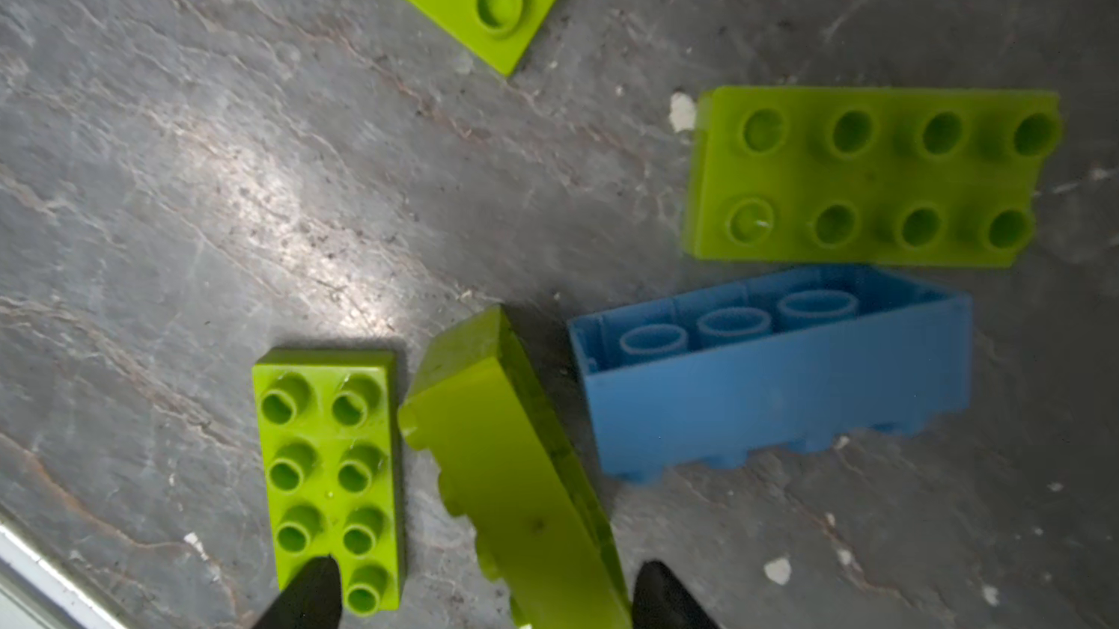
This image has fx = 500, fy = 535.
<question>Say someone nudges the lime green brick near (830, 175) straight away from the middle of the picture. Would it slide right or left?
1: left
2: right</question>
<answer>2: right</answer>
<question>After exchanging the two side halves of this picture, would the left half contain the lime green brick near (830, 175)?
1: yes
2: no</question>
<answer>1: yes</answer>
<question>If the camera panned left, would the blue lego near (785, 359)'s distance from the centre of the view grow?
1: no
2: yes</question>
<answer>2: yes</answer>
